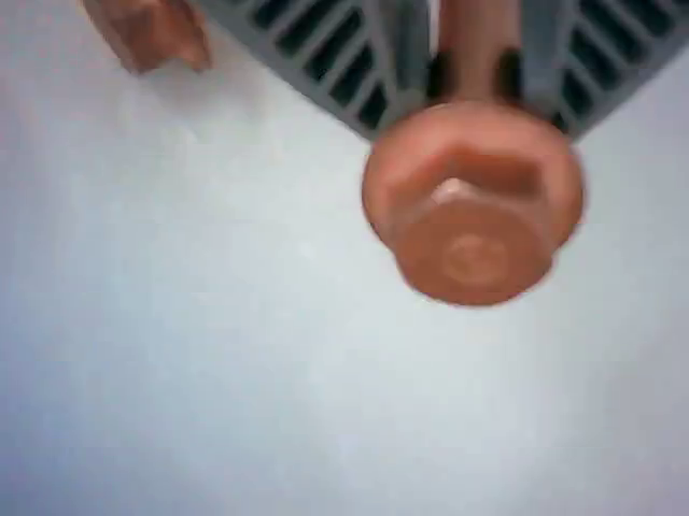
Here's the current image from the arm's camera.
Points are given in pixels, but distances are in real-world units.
Straight-line distance, point x=676, y=286 to point x=314, y=498: 14.9 cm.
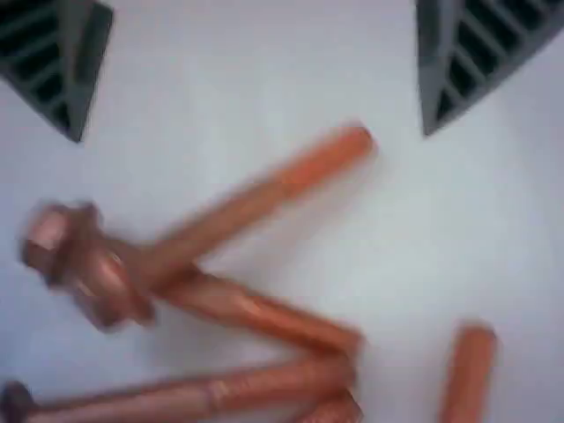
Straight-line distance, point x=270, y=81 to point x=293, y=94: 1.2 cm.
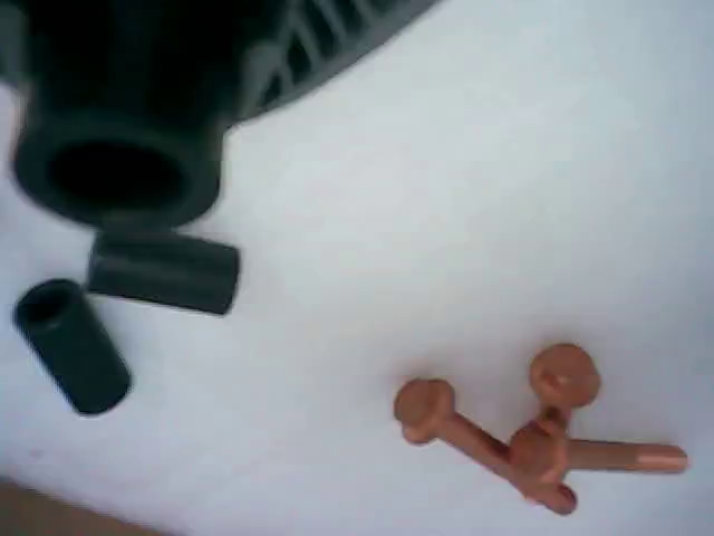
Straight-line distance, point x=595, y=516 to point x=628, y=476: 2.0 cm.
